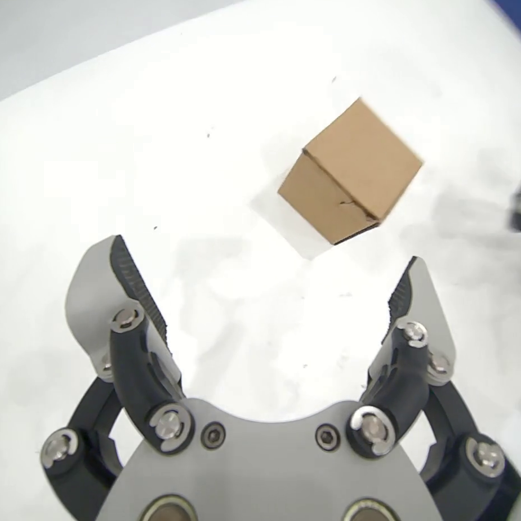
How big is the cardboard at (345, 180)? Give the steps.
Physical span: about 10.8 cm
Opposite edges: (307, 220), (393, 133)
Span in pixels = sqrt((393 - 307)^2 + (220 - 133)^2) = 122 px
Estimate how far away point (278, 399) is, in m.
0.243
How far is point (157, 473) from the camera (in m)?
0.052
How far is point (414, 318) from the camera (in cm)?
9.1
